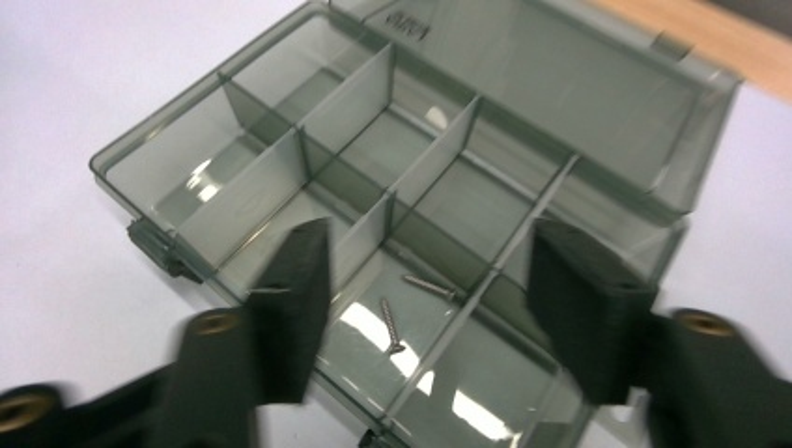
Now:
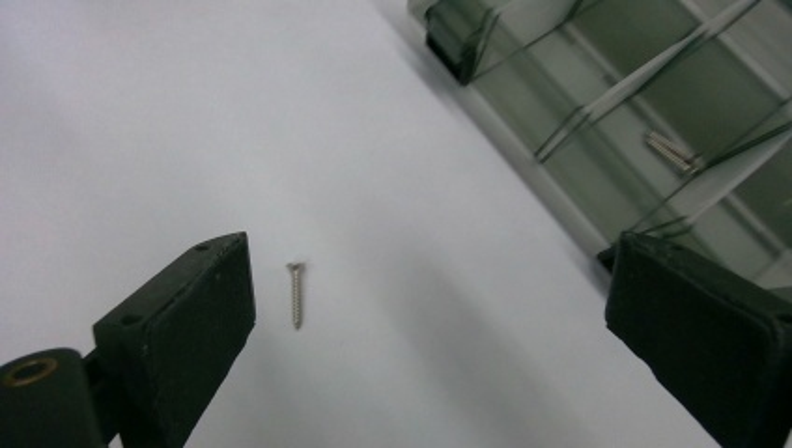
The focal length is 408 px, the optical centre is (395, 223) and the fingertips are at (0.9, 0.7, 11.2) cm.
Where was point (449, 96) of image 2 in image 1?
[190, 290]
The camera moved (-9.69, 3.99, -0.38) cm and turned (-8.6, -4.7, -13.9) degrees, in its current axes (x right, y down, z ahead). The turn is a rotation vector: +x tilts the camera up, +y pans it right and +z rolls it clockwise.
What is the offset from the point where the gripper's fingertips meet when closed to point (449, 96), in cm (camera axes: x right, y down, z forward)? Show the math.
In image 1: (190, 290)
Lens distortion: small
With the camera's turn undone = (190, 290) rotated by (8.6, 4.7, 13.9) degrees = (229, 182)
Parallax in x = 229 - 449 = -220 px
Pixels from centre = 229 - 395 = -166 px
Depth = (focal length * move right - pixels from centre * move ahead) / parallax = (408 * (-9.69) - (-166) * (-0.38)) / (-220) = (-3953.52 - 63.08) / (-220) = -4016.6 / (-220) = 18.3 cm
Right of the camera = (x - centre x) * depth / focal length = (449 - 395) * 18.3 / 408 = 2.4 cm
Down from the camera = (y - centre y) * depth / focal length = (96 - 223) * 18.3 / 408 = -5.7 cm
From the fingertips = (right, down, depth) - fingertips = (2.4, -5.7, 18.3) - (0.9, 0.7, 11.2) = (1.5, -6.4, 7.1) cm
Between the fingers? no
